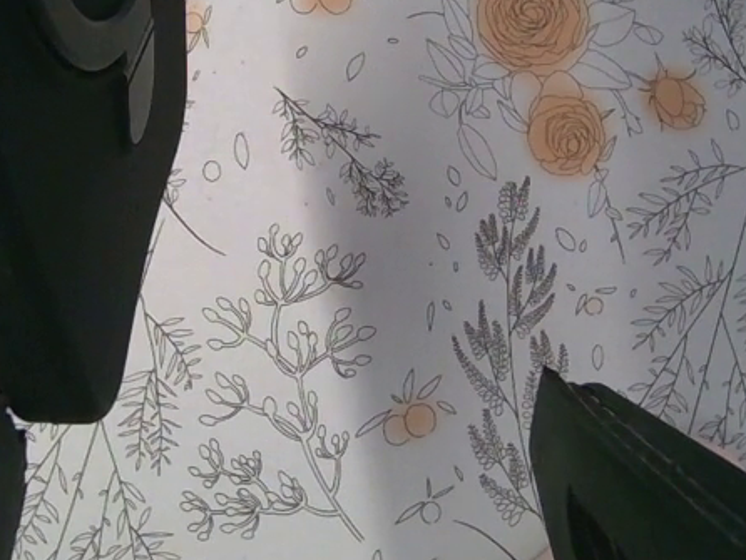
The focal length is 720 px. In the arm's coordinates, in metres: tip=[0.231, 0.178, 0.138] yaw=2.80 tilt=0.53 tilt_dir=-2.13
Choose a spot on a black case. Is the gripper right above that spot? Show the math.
Black case: pixel (17, 19)
Going straight down, the gripper lands at: (247, 316)
Gap right in the picture ≈ -0.028 m
Gap up in the picture ≈ 0.045 m
Picture right, in the arm's axes = (cos(yaw), sin(yaw)) = (cos(2.80), sin(2.80)) = (-0.942, 0.335)
Picture up, in the arm's axes = (-sin(yaw), cos(yaw)) = (-0.335, -0.942)
Move = gap right × picture right + gap up × picture up = -0.028 × (-0.942, 0.335) + 0.045 × (-0.335, -0.942) = (0.011, -0.052) m
Target = tip + move = (0.231, 0.178) + (0.011, -0.052) = (0.242, 0.126) m
Length of the move = √(0.011² + (-0.052)²) = 0.053 m
Lined up (within 0.02 m)? 0.053 ≥ 0.02, so no
